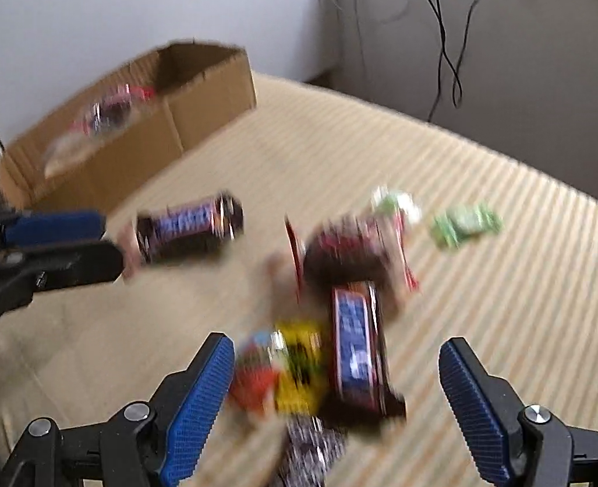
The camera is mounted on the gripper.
Q: camera to the bed at pixel [594, 300] distance pls
Roughly is fine. Answer in a sentence.
A: That's 7 inches.
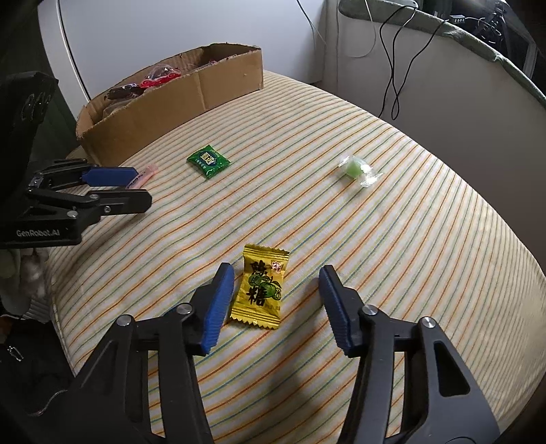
Q: camera to the striped cloth at pixel [392, 239] distance pls
Roughly is fine. Answer in a sentence.
A: That's 5 inches.
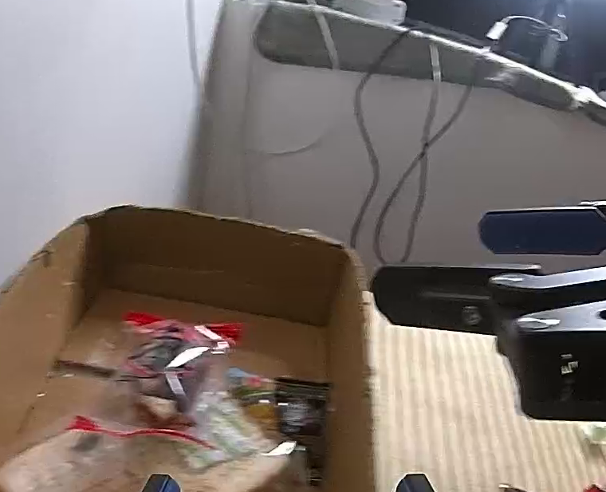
Q: camera to the spot at [80, 188] distance pls
Roughly is fine. Answer in a sentence.
A: That's 13 inches.
